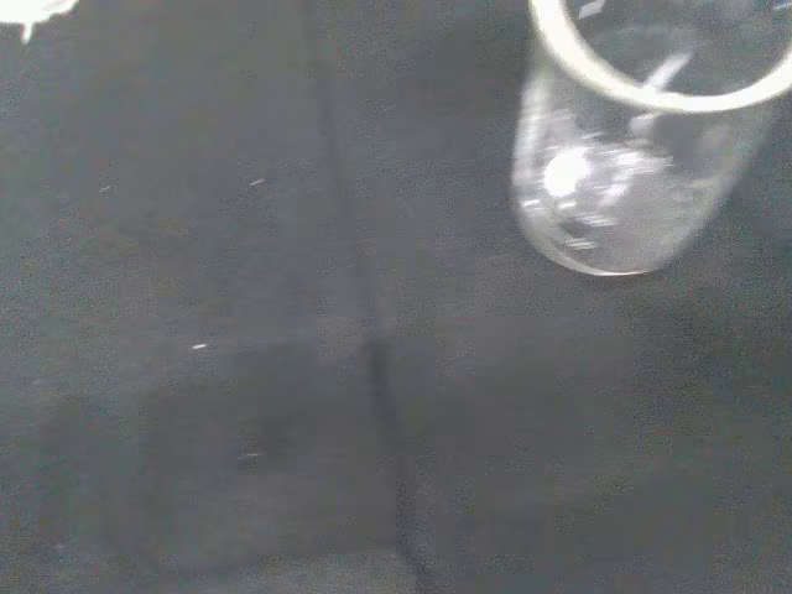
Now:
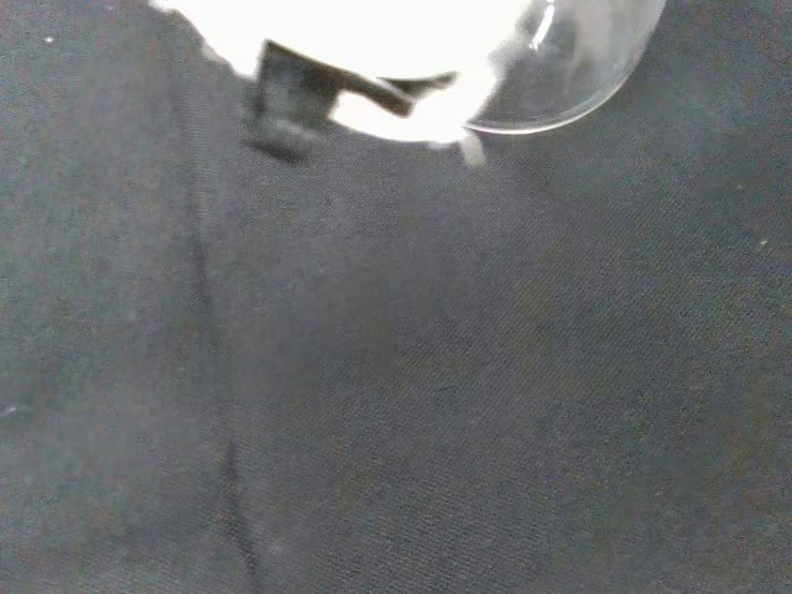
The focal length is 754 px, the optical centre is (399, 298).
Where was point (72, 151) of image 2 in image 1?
[279, 271]
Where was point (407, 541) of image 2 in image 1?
[511, 568]
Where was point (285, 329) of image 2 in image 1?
[429, 416]
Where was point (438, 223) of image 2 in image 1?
[535, 349]
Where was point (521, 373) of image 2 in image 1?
[589, 461]
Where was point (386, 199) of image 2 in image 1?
[499, 328]
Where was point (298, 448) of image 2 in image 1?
[439, 499]
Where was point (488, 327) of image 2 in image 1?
[567, 427]
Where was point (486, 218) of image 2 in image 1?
[569, 349]
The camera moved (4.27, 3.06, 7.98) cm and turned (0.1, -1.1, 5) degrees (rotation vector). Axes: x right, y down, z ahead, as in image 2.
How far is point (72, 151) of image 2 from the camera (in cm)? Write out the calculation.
Match in image 1: (279, 271)
Lens distortion: small
Without the rotation = (279, 271) rotated by (-0.1, 1.1, -5) degrees = (292, 282)
Parallax in x = 292 - 72 = 220 px
Pixels from centre = 292 - 399 = -107 px
Depth = (focal length * move right - pixels from centre * move ahead) / parallax = (754 * 4.27 - (-107) * 7.98) / 220 = (3219.58 - (-853.86)) / 220 = 4073.44 / 220 = 18.5 cm
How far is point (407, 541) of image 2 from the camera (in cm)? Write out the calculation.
Match in image 1: (511, 568)
Lens distortion: small
Without the rotation = (511, 568) rotated by (-0.1, 1.1, -5) degrees = (549, 559)
Parallax in x = 549 - 407 = 142 px
Pixels from centre = 549 - 399 = 150 px
Depth = (focal length * move right - pixels from centre * move ahead) / parallax = (754 * 4.27 - 150 * 7.98) / 142 = (3219.58 - 1197) / 142 = 2022.58 / 142 = 14.2 cm
